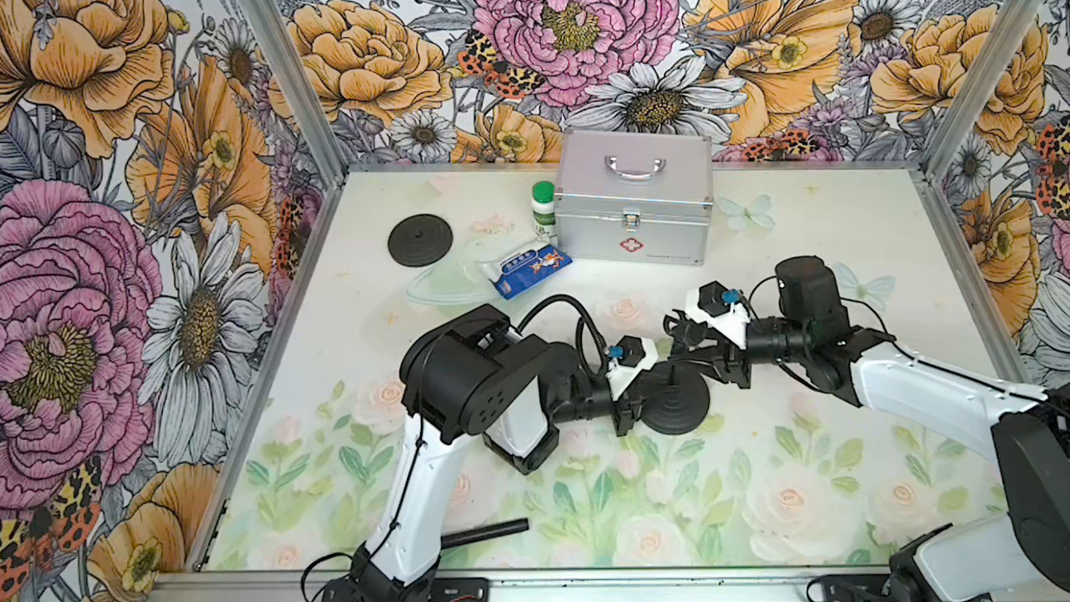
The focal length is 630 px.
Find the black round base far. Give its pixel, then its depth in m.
(415, 241), 1.104 m
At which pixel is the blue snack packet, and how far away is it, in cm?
(532, 265), 105.3 cm
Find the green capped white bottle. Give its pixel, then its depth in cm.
(543, 200), 105.3 cm
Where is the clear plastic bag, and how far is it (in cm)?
(460, 280), 107.3 cm
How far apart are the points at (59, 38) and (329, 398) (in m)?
0.56
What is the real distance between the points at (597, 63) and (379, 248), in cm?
50.8
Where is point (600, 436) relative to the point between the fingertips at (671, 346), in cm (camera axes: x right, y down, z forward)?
-9.4, 14.0, 6.5
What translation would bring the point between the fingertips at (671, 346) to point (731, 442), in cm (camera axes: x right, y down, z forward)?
9.1, 14.7, 5.7
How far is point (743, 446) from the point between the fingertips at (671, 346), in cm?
19.2
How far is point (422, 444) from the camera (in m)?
0.59
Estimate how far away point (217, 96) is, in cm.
91.1
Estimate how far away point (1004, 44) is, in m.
1.04
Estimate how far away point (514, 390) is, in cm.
60.6
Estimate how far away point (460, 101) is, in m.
1.16
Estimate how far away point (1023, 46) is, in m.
1.01
